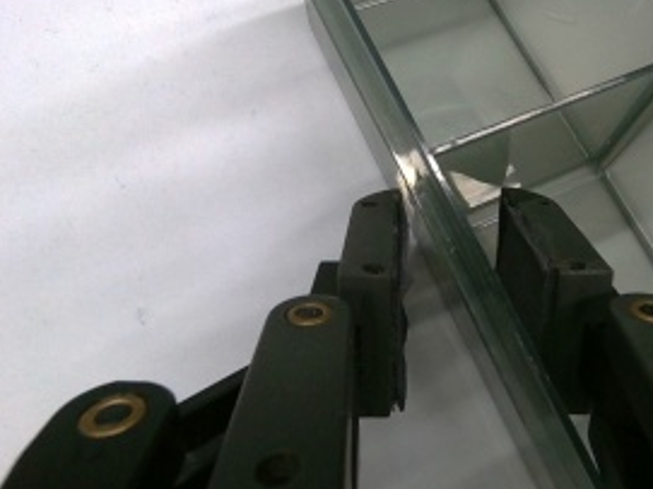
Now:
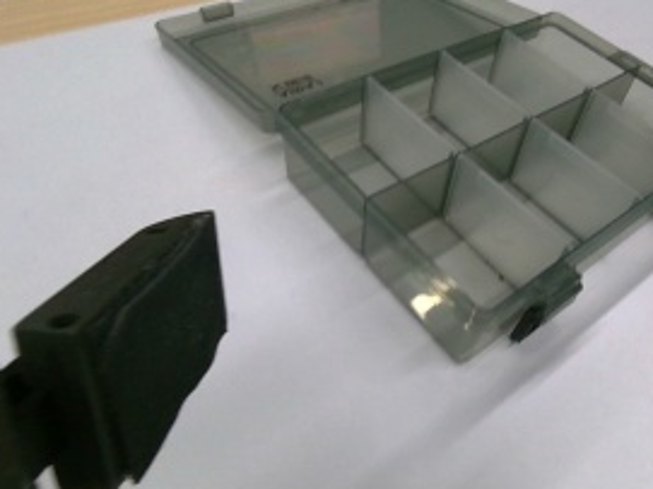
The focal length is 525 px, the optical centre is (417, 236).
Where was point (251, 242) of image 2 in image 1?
[213, 157]
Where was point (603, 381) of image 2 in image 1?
out of view
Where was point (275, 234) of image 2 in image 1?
[262, 148]
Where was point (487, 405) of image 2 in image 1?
out of view
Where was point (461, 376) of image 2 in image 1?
out of view
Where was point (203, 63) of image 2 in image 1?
out of view
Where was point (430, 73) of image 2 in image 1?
out of view
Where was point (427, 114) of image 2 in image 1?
out of view
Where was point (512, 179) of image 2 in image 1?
out of view
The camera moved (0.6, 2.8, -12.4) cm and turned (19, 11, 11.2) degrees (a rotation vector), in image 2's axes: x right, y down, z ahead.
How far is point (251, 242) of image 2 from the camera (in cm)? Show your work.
In image 1: (213, 157)
Lens distortion: small
With the camera's turn undone = (213, 157) rotated by (-19, -11, -11.2) degrees = (85, 391)
Shift in x = 85 - 251 = -166 px
Pixels from centre = 85 - 417 = -332 px
Depth = (focal length × move right - pixels from centre × move ahead) / shift = (525 × 0.6 - (-332) × (-12.4)) / (-166) = (315 - 4116.8) / (-166) = -3801.8 / (-166) = 22.9 cm
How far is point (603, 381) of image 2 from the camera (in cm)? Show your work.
In image 1: out of view, so can't triangulate
Depth ≈ 20.9 cm
